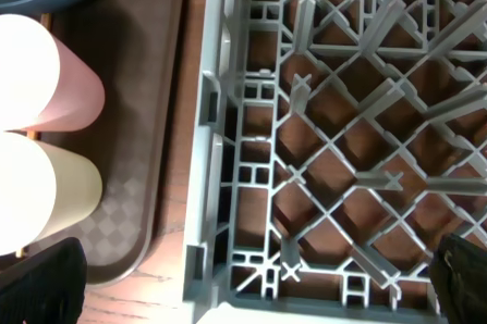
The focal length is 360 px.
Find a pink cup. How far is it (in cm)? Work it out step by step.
Position in the image: (24, 86)
Endpoints: (25, 128), (27, 17)
Apparent size = sqrt((27 - 25)^2 + (128 - 17)^2) = 111 px
Real size ≈ 7.2 cm
Distance = focal length * real size / apparent size = 360 * 7.2 / 111 = 23.4 cm
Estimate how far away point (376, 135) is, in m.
0.284
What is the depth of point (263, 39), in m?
0.300
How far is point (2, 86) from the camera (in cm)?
22.5
